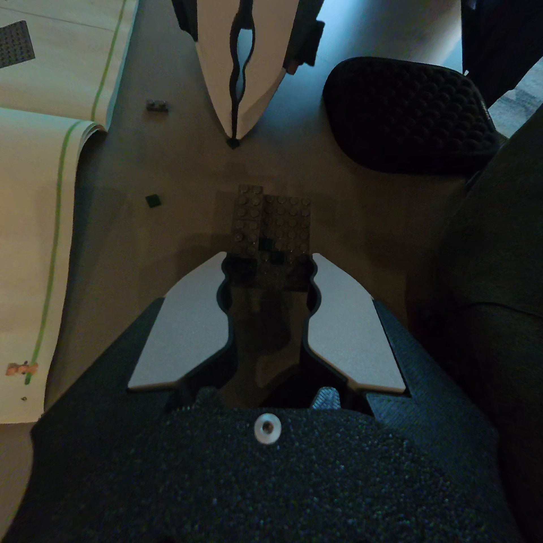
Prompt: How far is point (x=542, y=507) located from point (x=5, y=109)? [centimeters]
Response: 36.4 cm.

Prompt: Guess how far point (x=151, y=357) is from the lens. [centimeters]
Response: 6.8 cm.

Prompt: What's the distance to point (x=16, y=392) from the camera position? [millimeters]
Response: 120 mm.

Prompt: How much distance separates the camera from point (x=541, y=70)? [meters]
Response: 1.744 m.

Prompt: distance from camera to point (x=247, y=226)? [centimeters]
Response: 13.9 cm.

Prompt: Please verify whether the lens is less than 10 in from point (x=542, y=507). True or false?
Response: True.

